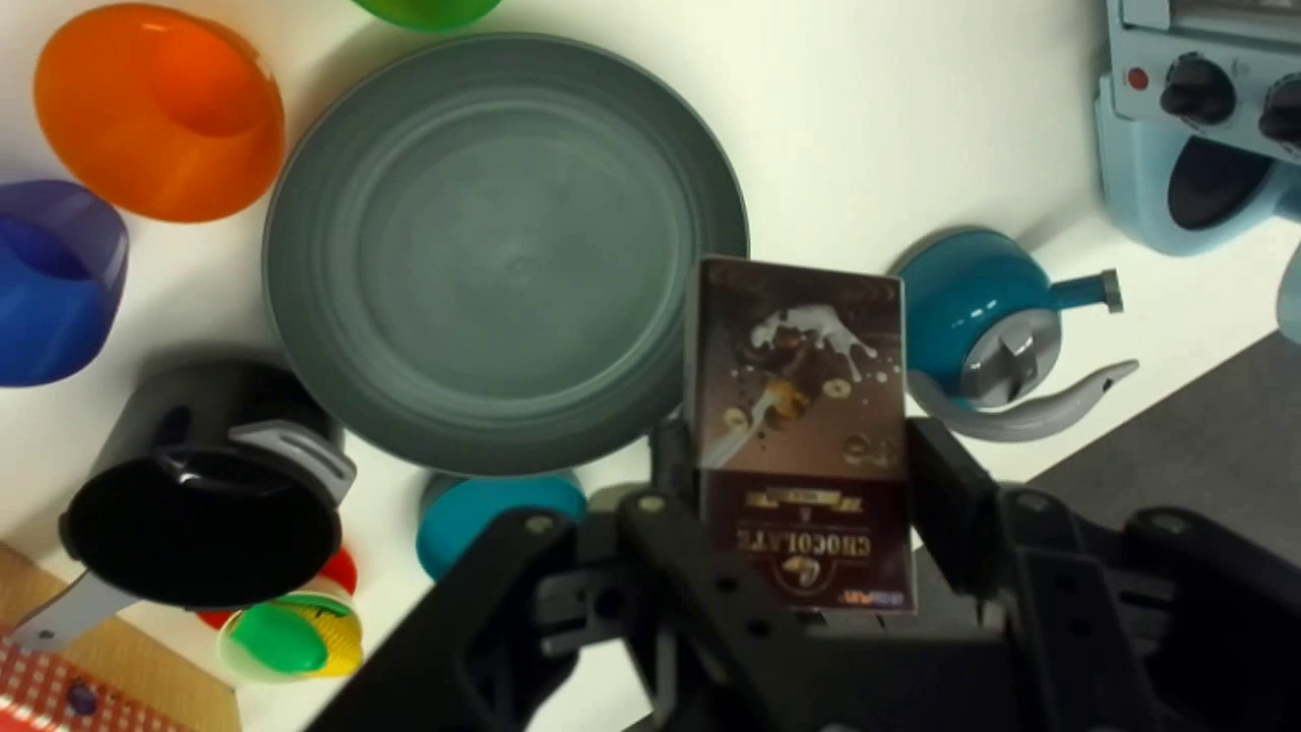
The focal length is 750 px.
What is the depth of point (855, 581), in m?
0.145
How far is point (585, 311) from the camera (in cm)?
45.2
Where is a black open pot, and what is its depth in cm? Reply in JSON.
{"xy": [198, 509], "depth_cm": 42.4}
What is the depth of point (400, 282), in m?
0.409
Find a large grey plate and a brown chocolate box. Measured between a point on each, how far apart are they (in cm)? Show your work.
Large grey plate: pixel (518, 253), depth ~ 42.2 cm
Brown chocolate box: pixel (803, 376), depth ~ 15.2 cm
Offset in the image plane ~ 12.5 cm
Depth offset = 42.2 - 15.2 = 27.0 cm
Total distance = sqrt(offset in the image plane**2 + depth offset**2) = sqrt(12.5**2 + 27.0**2) = 29.8 cm
